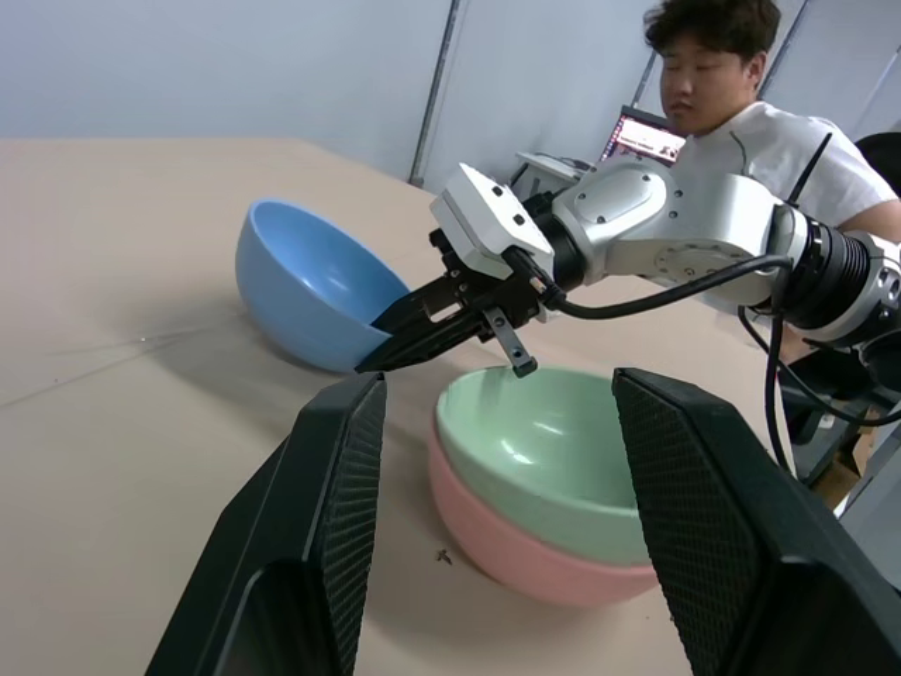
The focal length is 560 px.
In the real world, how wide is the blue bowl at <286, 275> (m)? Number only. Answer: 0.099
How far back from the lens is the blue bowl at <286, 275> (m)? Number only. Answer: 0.290
